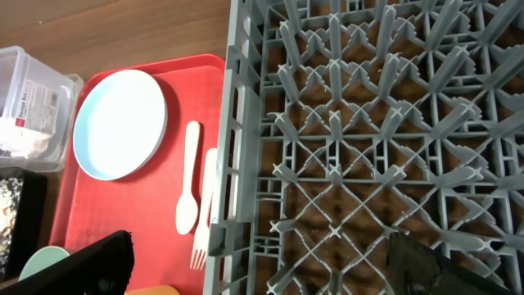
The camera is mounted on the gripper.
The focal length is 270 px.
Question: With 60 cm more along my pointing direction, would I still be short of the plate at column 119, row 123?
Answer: No

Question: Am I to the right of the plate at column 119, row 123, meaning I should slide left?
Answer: Yes

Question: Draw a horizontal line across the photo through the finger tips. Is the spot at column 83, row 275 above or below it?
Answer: Below

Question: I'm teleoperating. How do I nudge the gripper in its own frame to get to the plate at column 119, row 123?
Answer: Left: 23.5 cm, down: 7.7 cm, forward: 34.4 cm

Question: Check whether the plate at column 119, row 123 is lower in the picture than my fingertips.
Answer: No

